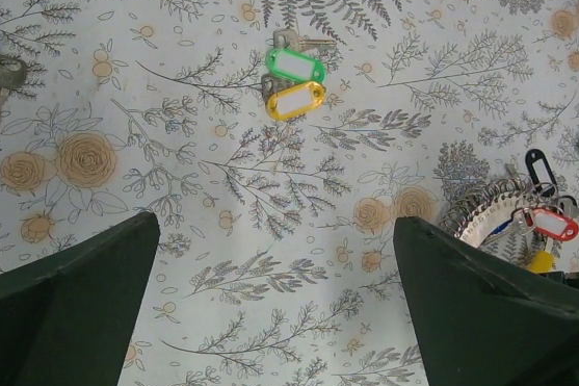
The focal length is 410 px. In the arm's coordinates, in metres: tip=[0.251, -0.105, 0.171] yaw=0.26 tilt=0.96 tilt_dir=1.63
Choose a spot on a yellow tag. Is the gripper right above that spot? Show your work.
Yellow tag: at (292, 102)
Going straight down, the gripper lands at: (218, 209)
Offset right in the picture: about 0.055 m
Offset up in the picture: about 0.084 m
Picture right, in the arm's axes = (cos(yaw), sin(yaw)) = (cos(0.26), sin(0.26)) = (0.966, 0.257)
Picture up, in the arm's axes = (-sin(yaw), cos(yaw)) = (-0.257, 0.966)
Move = offset right * picture right + offset up * picture up = 0.055 * (0.966, 0.257) + 0.084 * (-0.257, 0.966) = (0.032, 0.095) m
Target = tip + move = (0.251, -0.105) + (0.032, 0.095) = (0.283, -0.010) m
Length of the move = sqrt(0.032^2 + 0.095^2) = 0.100 m
Lined up (within 0.02 m)? 0.100 >= 0.02, so no
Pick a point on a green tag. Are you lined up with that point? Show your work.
Green tag: at (287, 63)
Going straight down, the gripper lands at: (218, 209)
Offset right in the picture: about 0.051 m
Offset up in the picture: about 0.114 m
Picture right, in the arm's axes = (cos(yaw), sin(yaw)) = (cos(0.26), sin(0.26)) = (0.966, 0.257)
Picture up, in the arm's axes = (-sin(yaw), cos(yaw)) = (-0.257, 0.966)
Move = offset right * picture right + offset up * picture up = 0.051 * (0.966, 0.257) + 0.114 * (-0.257, 0.966) = (0.020, 0.123) m
Target = tip + move = (0.251, -0.105) + (0.020, 0.123) = (0.271, 0.018) m
Length of the move = sqrt(0.020^2 + 0.123^2) = 0.125 m
Lined up (within 0.02 m)? 0.125 >= 0.02, so no
